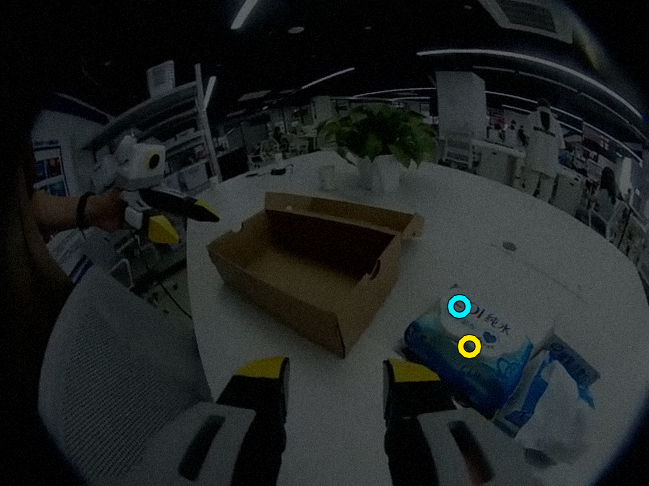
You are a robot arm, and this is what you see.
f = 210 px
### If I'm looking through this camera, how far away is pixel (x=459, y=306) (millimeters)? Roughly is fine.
201 millimetres

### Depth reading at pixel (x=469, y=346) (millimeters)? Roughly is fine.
161 millimetres

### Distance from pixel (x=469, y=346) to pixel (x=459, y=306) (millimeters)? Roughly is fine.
52 millimetres

